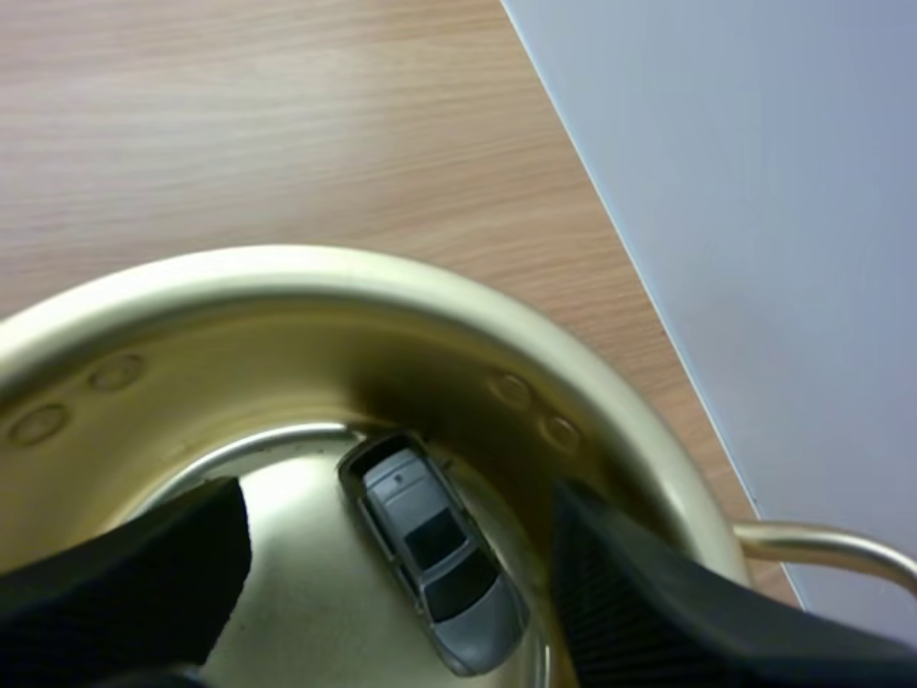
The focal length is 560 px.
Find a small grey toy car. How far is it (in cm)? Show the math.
Pixel: (437, 551)
Opposite edges: (396, 574), (476, 527)
Apparent size = sqrt((476 - 396)**2 + (574 - 527)**2) = 93 px
Physical size ~ 2.3 cm
Distance = focal length * physical size / apparent size = 560 * 2.3 / 93 = 13.8 cm
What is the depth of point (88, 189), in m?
0.177
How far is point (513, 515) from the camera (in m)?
0.159
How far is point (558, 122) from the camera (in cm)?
22.4
